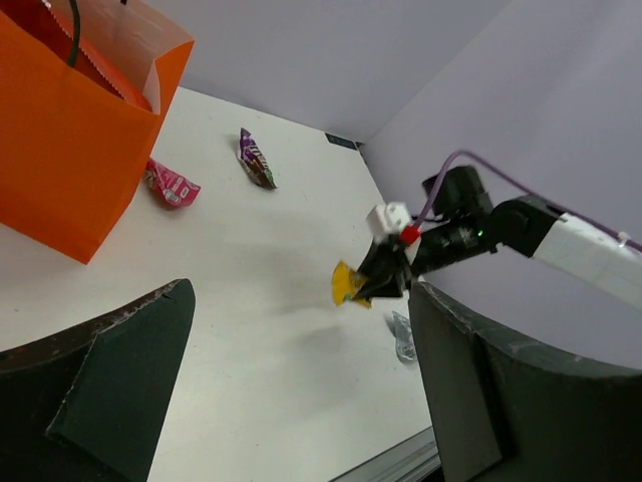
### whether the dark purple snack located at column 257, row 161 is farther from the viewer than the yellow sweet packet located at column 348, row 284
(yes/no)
Yes

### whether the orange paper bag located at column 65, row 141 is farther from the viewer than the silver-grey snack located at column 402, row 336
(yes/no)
No

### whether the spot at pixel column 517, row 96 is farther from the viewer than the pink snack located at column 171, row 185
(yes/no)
Yes

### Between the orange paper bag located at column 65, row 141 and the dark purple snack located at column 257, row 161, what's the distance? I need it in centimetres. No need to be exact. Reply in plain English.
The vector from the orange paper bag located at column 65, row 141 to the dark purple snack located at column 257, row 161 has a length of 41 centimetres.

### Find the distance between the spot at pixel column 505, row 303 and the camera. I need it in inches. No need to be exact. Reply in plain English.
The distance between the lens and the spot at pixel column 505, row 303 is 33 inches.

